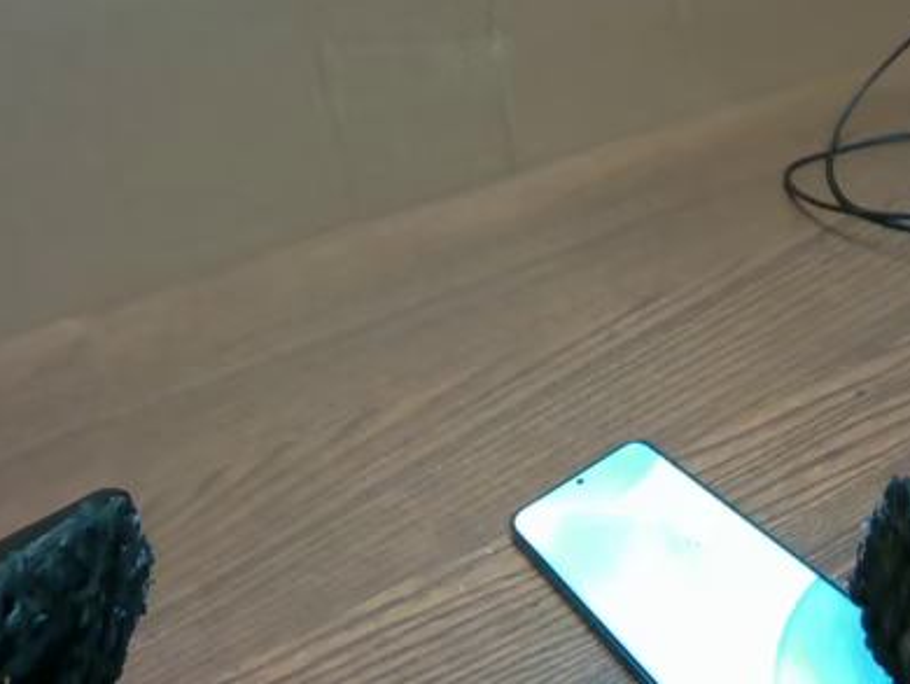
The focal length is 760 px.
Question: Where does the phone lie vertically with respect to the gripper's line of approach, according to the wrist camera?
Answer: down: 6.0 in

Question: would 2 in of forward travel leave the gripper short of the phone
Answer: yes

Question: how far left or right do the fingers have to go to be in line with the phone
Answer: right: 2.8 in

